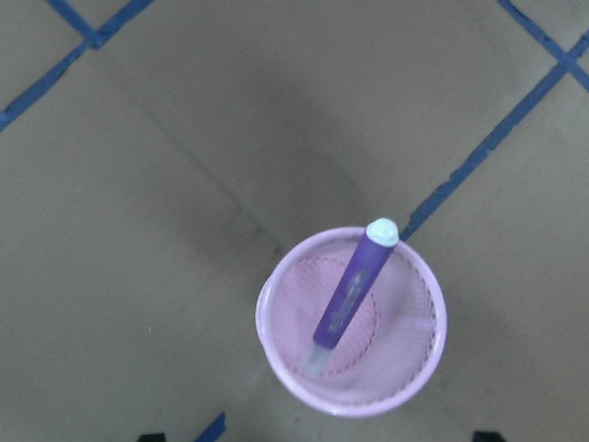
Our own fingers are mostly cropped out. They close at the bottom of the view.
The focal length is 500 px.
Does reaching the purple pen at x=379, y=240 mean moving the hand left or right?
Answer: right
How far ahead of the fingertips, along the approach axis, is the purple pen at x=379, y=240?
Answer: 3 in
